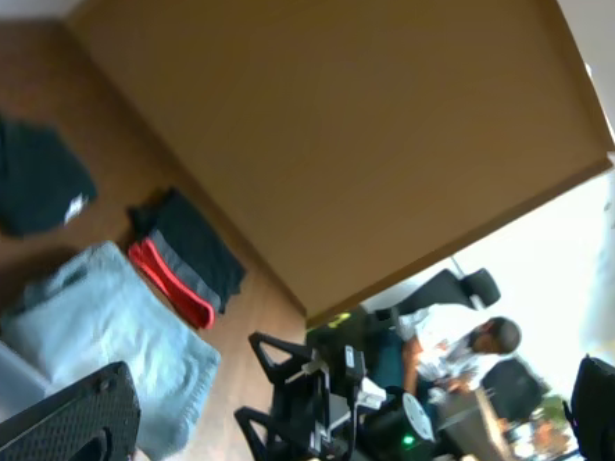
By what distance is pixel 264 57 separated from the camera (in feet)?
2.935

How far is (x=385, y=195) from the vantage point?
3.267 feet

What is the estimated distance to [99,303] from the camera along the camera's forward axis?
1.759 ft

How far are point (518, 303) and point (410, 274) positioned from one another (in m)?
2.295

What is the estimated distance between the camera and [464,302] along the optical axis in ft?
8.220

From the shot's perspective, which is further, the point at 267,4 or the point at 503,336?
the point at 503,336

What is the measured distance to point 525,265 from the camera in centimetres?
286.1

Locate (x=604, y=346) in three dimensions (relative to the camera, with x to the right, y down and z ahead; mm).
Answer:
(2196, 861, 3100)

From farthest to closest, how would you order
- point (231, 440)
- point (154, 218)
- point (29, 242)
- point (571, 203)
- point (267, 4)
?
point (571, 203) → point (267, 4) → point (154, 218) → point (231, 440) → point (29, 242)

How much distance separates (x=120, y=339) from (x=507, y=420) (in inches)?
113.87

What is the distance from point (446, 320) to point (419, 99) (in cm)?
176.7

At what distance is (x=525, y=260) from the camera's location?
2.846 metres

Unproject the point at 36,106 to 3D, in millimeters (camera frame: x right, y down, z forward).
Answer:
(-393, -182, 701)

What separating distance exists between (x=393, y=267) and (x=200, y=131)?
1.752 ft

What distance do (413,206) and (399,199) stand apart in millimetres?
36

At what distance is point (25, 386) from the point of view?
1.121ft

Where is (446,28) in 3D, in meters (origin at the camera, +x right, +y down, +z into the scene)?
(0.263, -0.384, 0.823)

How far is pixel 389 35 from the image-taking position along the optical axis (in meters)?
0.845

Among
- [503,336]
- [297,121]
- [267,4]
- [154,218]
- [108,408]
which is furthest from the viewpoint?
[503,336]

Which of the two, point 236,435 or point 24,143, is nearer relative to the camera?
point 24,143

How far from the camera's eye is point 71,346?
48.6 centimetres

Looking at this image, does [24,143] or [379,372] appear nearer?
[24,143]

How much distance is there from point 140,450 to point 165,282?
258 mm
